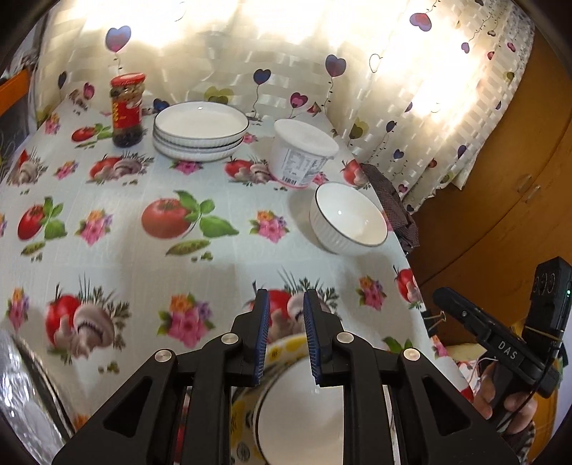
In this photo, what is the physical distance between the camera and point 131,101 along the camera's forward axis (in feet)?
0.796

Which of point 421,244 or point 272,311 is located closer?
point 272,311

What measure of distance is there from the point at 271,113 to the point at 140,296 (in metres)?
0.530

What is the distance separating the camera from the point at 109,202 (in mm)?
231

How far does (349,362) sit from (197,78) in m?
0.558

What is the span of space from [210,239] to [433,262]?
99.0 centimetres

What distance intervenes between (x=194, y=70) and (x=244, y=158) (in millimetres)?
261

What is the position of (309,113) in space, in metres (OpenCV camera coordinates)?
(0.067, -0.343, 0.526)

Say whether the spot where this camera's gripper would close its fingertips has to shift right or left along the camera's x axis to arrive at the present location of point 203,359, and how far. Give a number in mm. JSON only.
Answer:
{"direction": "left", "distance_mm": 27}

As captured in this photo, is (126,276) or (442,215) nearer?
(126,276)

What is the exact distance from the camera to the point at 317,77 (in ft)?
1.482

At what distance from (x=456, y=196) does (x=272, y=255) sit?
89.7 centimetres

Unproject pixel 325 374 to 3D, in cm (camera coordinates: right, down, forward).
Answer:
(1.3, 4.5, 6.2)

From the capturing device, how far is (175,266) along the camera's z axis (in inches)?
8.77

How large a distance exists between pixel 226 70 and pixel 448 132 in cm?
76.3

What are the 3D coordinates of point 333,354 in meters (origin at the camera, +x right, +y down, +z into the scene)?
(0.018, 0.041, 0.070)

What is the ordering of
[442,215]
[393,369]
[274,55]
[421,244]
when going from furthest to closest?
[421,244], [442,215], [274,55], [393,369]

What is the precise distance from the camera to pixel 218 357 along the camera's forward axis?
0.064 m

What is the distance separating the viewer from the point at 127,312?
17.2 centimetres

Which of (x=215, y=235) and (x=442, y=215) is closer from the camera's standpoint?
(x=215, y=235)

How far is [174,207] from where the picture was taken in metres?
0.267

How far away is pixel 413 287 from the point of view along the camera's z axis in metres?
0.334

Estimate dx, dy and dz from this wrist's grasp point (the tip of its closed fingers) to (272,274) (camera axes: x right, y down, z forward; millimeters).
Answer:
(-14, 7, 131)

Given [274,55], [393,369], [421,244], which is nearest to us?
[393,369]

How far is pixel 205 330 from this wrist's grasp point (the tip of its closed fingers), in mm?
116

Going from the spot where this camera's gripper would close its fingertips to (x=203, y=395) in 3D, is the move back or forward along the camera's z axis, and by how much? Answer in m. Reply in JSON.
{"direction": "back", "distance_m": 0.083}

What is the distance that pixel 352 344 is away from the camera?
0.230 feet
